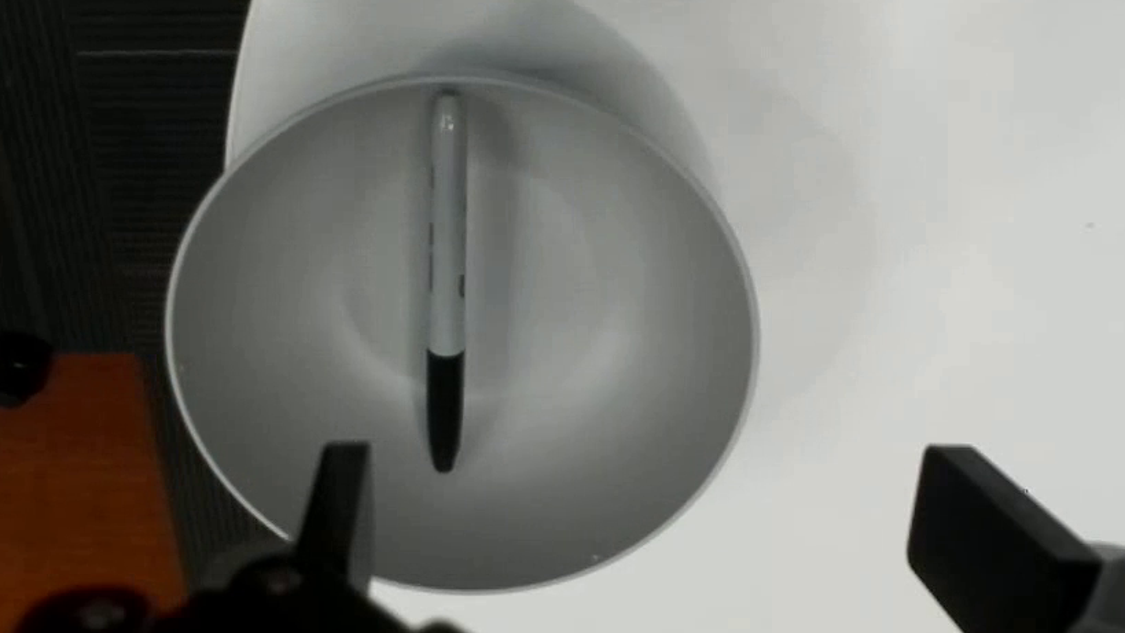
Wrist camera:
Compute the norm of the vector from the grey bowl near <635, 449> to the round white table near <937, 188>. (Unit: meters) Just about 0.129 meters.
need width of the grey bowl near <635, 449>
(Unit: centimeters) Something like 17.2 centimeters.
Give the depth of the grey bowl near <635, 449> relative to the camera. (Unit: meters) I'd say 0.343 meters.
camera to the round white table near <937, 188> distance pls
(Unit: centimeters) The round white table near <937, 188> sits about 32.6 centimeters away.
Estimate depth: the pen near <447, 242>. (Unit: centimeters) Maybe 31.7 centimeters.
